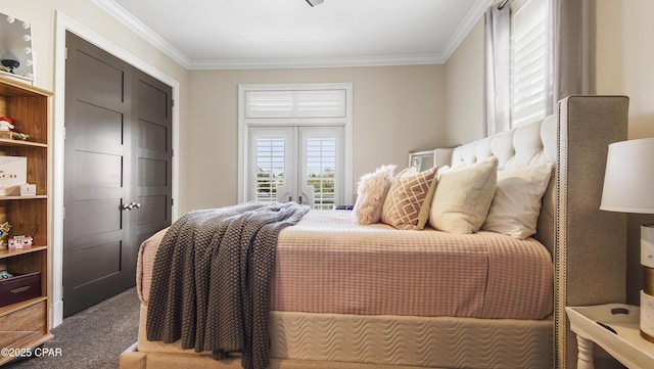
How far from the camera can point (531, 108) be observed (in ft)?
6.82

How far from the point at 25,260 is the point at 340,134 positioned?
3179 mm

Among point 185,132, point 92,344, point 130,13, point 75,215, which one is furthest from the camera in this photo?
point 185,132

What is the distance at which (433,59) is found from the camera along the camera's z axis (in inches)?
148

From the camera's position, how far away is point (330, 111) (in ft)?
12.9

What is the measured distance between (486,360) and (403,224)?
70cm

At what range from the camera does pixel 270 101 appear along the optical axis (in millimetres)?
4000

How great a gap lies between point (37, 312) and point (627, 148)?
2.91 metres

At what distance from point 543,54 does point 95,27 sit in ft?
11.6

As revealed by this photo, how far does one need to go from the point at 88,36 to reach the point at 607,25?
353cm

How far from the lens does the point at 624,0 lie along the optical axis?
1.32 metres

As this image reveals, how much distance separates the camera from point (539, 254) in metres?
1.28

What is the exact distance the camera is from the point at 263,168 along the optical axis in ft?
13.4

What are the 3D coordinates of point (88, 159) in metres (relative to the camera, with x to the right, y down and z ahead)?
(-2.00, -0.21, 2.49)

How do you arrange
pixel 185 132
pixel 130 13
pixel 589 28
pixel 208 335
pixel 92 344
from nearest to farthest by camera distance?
pixel 208 335 < pixel 589 28 < pixel 92 344 < pixel 130 13 < pixel 185 132

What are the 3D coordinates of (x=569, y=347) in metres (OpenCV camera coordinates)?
(0.94, 0.63, 1.15)

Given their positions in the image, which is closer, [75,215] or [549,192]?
[549,192]

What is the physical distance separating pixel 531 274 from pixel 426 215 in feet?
1.80

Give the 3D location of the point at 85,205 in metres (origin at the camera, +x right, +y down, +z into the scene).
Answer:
(-2.01, 0.18, 2.47)

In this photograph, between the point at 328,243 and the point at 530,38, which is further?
the point at 530,38

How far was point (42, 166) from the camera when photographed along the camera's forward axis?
6.15 ft

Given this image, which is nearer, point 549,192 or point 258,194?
point 549,192

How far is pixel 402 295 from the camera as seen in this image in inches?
50.8
